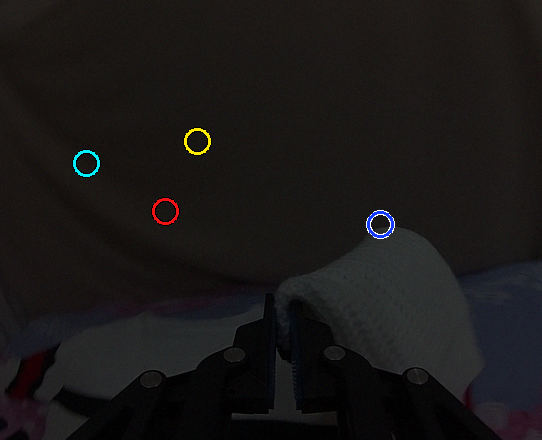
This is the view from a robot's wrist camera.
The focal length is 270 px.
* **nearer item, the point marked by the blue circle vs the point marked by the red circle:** The point marked by the blue circle.
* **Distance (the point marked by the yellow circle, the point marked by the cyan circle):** 0.190 m.
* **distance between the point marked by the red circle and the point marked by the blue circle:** 0.275 m.
